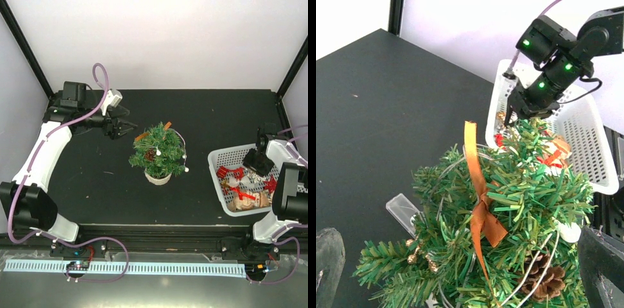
[request] Which is further off, the orange ribbon at pixel (480,192) or the tree at pixel (524,192)?
[reply] orange ribbon
[request] Which is further off, the surface at (559,260) or the surface at (403,80)?
[reply] surface at (403,80)
[request] Which is further off, the surface at (447,188) or the surface at (546,109)?
[reply] surface at (546,109)
[request] Which is further off, the surface at (520,268) or the surface at (501,120)?
[reply] surface at (501,120)
[request] What is the distance between the camera and the surface at (503,194) in millimetres?
[reply] 155
